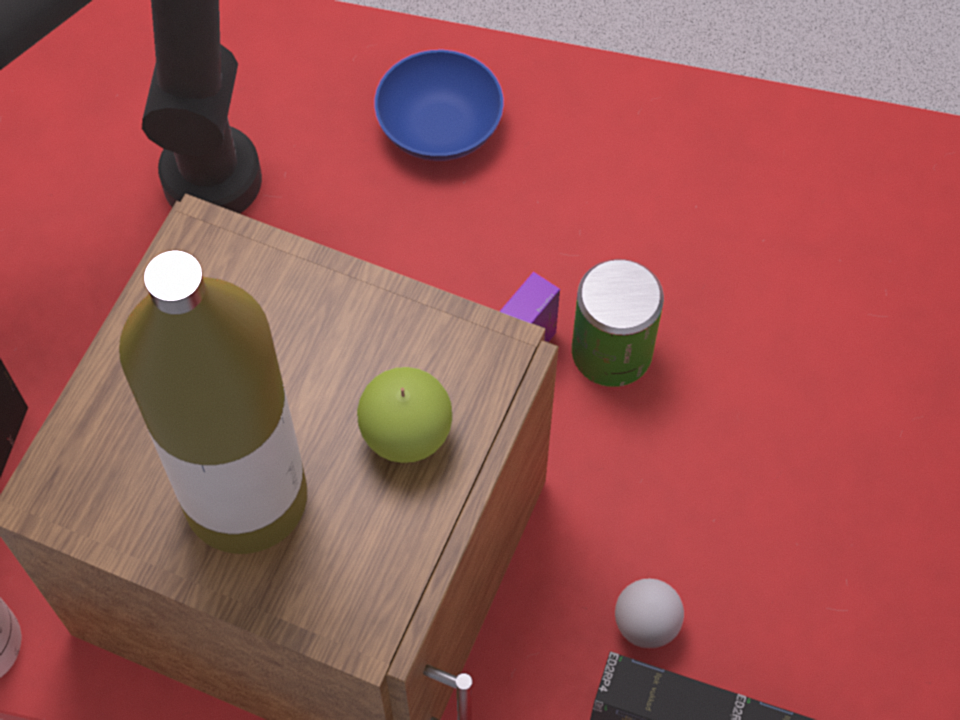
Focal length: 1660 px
Question: More than 0.6 m between the camera and the ball at (649, 613)?
(1) No (2) Yes
Answer: 2

Question: More than 1 m between the camera and the point at (108, 291)?
(1) Yes (2) No
Answer: 1

Question: More than 0.68 m between the camera and the can at (616, 322)?
(1) No (2) Yes
Answer: 2

Question: More than 2 m between the camera and the bowl at (439, 104)?
(1) No (2) Yes
Answer: 1

Question: More than 0.39 m between the camera and the bottle at (215, 405)?
(1) No (2) Yes
Answer: 2

Question: More than 0.66 m between the camera and the point at (17, 313)?
(1) Yes (2) No
Answer: 1

Question: How far off is the point at (444, 514) from whoever took this picture?
(1) 1.17 m (2) 0.74 m
Answer: 1

